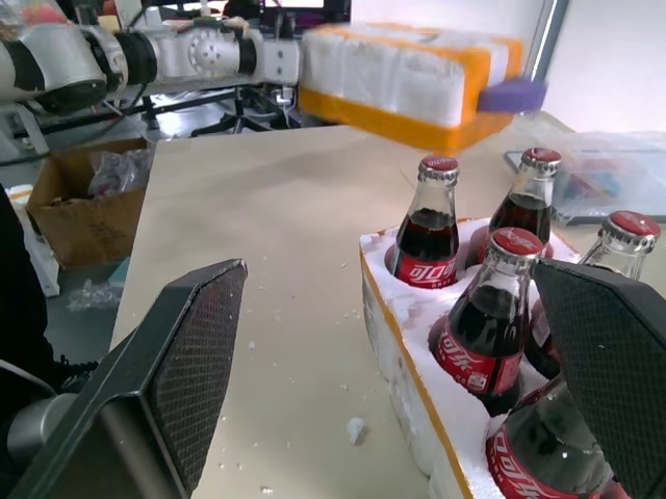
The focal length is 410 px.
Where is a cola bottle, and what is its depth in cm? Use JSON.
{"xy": [477, 342], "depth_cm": 23.7}
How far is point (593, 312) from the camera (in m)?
0.08
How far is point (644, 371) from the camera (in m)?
0.07
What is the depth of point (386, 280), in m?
0.32
